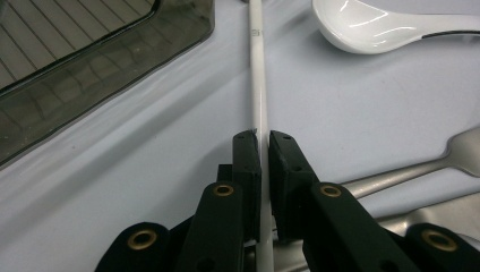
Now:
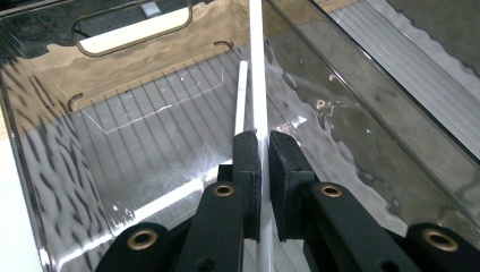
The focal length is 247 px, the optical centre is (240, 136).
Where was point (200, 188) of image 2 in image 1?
out of view
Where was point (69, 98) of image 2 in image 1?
out of view
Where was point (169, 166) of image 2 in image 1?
out of view
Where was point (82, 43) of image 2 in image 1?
out of view
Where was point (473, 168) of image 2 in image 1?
out of view
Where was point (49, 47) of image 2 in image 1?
out of view
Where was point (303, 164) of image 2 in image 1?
on the gripper
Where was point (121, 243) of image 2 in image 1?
on the gripper
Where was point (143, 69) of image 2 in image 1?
out of view
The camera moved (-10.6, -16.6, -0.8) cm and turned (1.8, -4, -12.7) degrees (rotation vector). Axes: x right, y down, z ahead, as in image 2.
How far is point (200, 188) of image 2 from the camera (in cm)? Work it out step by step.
In image 1: out of view, so can't triangulate
Depth by eye ≈ 17.6 cm
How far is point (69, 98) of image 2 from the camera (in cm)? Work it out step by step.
In image 1: out of view, so can't triangulate
Depth by eye ≈ 19.7 cm
